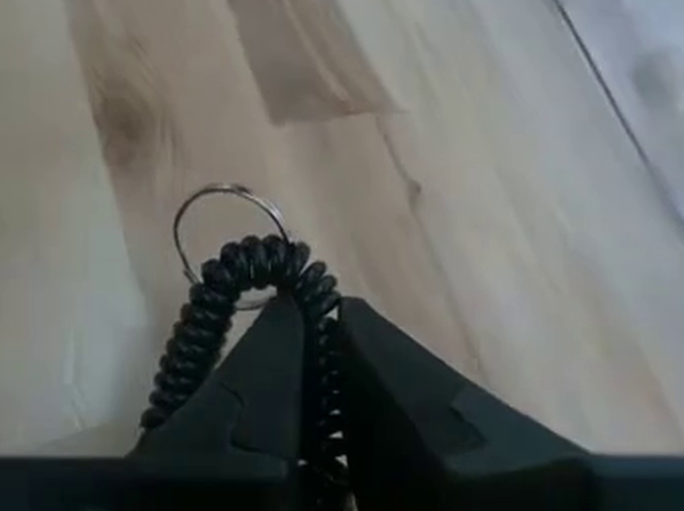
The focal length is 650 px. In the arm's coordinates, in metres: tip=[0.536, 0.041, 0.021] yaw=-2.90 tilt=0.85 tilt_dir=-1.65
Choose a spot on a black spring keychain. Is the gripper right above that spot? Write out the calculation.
Black spring keychain: pixel (223, 297)
Going straight down, the gripper lands at: (251, 360)
Gap right in the image ≈ -0.014 m
Gap up in the image ≈ 0.005 m
Image right, in the arm's axes = (cos(yaw), sin(yaw)) = (cos(-2.90), sin(-2.90)) = (-0.971, -0.239)
Image up, in the arm's axes = (-sin(yaw), cos(yaw)) = (0.239, -0.971)
Move = gap right × image right + gap up × image up = -0.014 × (-0.971, -0.239) + 0.005 × (0.239, -0.971) = (0.015, -0.002) m
New position = tip + move = (0.536, 0.041) + (0.015, -0.002) = (0.551, 0.039) m
Distance to move = √(0.015² + (-0.002)²) = 0.015 m
Lined up (within 0.02 m)? 0.015 < 0.02, so yes
